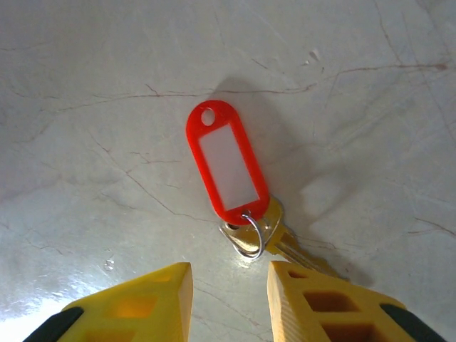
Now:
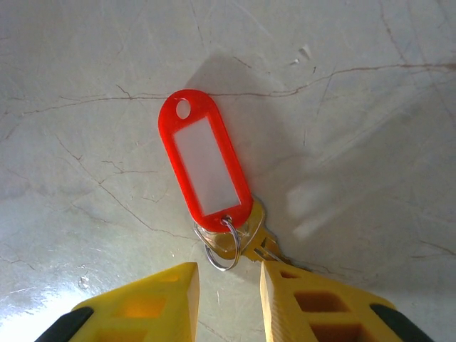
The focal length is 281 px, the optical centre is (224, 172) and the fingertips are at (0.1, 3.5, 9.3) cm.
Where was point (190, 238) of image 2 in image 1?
[210, 221]
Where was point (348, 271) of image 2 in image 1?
[352, 247]
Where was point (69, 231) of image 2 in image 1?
[96, 217]
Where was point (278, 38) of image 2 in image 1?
[291, 43]
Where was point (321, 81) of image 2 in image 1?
[328, 80]
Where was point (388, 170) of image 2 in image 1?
[387, 156]
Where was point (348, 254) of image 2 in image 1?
[352, 231]
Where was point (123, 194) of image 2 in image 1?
[149, 182]
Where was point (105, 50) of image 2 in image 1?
[136, 53]
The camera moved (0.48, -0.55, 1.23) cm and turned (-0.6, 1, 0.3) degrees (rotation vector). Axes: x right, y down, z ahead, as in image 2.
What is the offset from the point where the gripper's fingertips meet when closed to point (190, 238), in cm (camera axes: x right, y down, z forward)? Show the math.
Same point in image 1: (210, 221)
Lens distortion: small
Corrected for the turn = (210, 221) rotated by (0.6, -1, -0.3) degrees = (205, 218)
Parallax in y = 218 - 238 = -20 px
Pixels from centre = 218 - 172 = 46 px
Depth = (focal length * move down - pixels from centre * move ahead) / parallax = (281 * (-0.55) - 46 * 1.23) / (-20) = (-154.55 - 56.58) / (-20) = -211.13 / (-20) = 10.6 cm
Right of the camera = (x - centre x) * depth / focal length = (190 - 224) * 10.6 / 281 = -1.3 cm
Down from the camera = (y - centre y) * depth / focal length = (238 - 172) * 10.6 / 281 = 2.5 cm
From the fingertips = (right, down, depth) - fingertips = (-1.3, 2.5, 10.6) - (0.1, 3.5, 9.3) = (-1.4, -1.0, 1.3) cm
Would the fingertips close on that exact spot? no
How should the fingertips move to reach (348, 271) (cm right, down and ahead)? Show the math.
Same point in image 1: (352, 247)
Lens distortion: small
Corrected for the turn = (352, 247) rotated by (0.6, -1, -0.3) degrees = (346, 243)
Parallax in y = 243 - 271 = -28 px
Pixels from centre = 243 - 172 = 71 px
Depth = (focal length * move down - pixels from centre * move ahead) / parallax = (281 * (-0.55) - 71 * 1.23) / (-28) = (-154.55 - 87.33) / (-28) = -241.88 / (-28) = 8.6 cm
Right of the camera = (x - centre x) * depth / focal length = (348 - 224) * 8.6 / 281 = 3.8 cm
Down from the camera = (y - centre y) * depth / focal length = (271 - 172) * 8.6 / 281 = 3.0 cm
From the fingertips = (right, down, depth) - fingertips = (3.8, 3.0, 8.6) - (0.1, 3.5, 9.3) = (3.7, -0.5, -0.7) cm
Would the fingertips close on that exact spot? maybe
